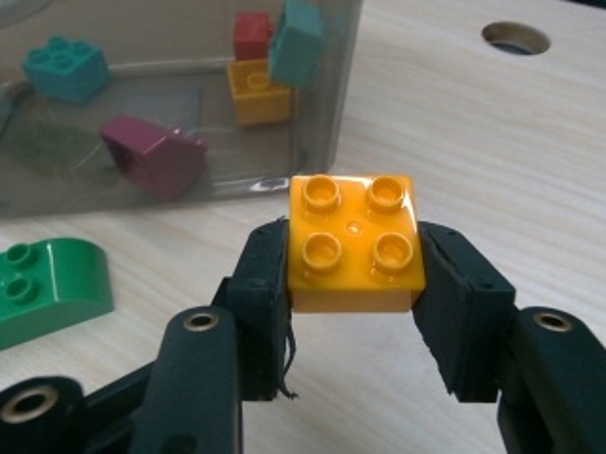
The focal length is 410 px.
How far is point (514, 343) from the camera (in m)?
0.067
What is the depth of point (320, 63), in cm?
14.6
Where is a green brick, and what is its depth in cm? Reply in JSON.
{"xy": [31, 288], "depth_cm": 14.8}
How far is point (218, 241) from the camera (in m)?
0.191
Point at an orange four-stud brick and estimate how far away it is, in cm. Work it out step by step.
Location: (353, 239)
Opposite edges: (356, 176), (356, 311)
Span in the image = 311 - 176 = 135 px
Real span ≈ 3.4 cm
Distance = focal length * real span / span in the image = 410 * 3.4 / 135 = 10.3 cm
